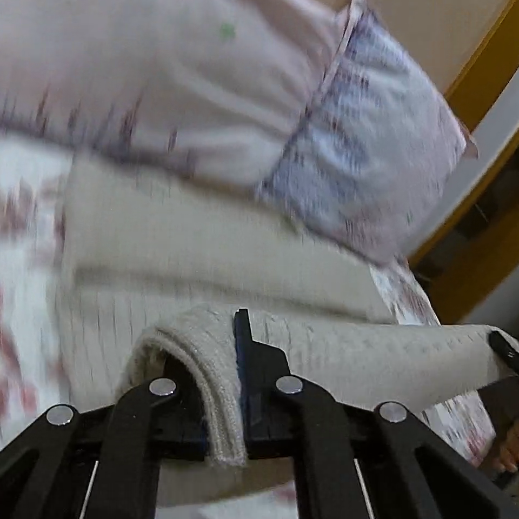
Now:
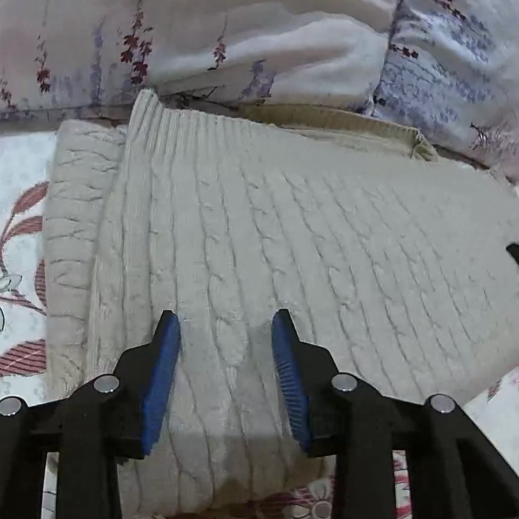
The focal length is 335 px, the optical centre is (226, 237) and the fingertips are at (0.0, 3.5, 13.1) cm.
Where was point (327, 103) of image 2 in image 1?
[228, 187]
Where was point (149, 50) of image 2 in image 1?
[136, 123]
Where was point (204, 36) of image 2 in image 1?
[167, 125]
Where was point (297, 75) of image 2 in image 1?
[213, 166]
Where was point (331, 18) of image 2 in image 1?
[243, 131]
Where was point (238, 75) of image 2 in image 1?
[178, 157]
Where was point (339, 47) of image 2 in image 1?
[244, 152]
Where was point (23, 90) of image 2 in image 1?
[57, 122]
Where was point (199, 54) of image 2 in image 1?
[162, 135]
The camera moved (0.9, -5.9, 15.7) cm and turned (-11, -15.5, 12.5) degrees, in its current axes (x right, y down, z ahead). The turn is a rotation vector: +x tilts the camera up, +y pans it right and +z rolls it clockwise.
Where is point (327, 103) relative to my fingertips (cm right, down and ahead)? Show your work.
Match in image 1: (228, 187)
Lens distortion: too large to triangulate
Estimated depth: about 25.1 cm
Right of the camera: about 8.4 cm
Down from the camera: about -11.0 cm
Offset = (right, down, depth) - fingertips = (8.4, -11.0, 25.1) - (0.0, 3.5, 13.1) = (8.4, -14.5, 12.0) cm
Is that point where the fingertips would close? no
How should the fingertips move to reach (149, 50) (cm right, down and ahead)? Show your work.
Match in image 1: (136, 123)
Lens distortion: too large to triangulate
Estimated depth: about 18.7 cm
Right of the camera: about -4.9 cm
Down from the camera: about -12.0 cm
Offset = (right, down, depth) - fingertips = (-4.9, -12.0, 18.7) - (0.0, 3.5, 13.1) = (-4.9, -15.5, 5.6) cm
Is that point where the fingertips would close? no
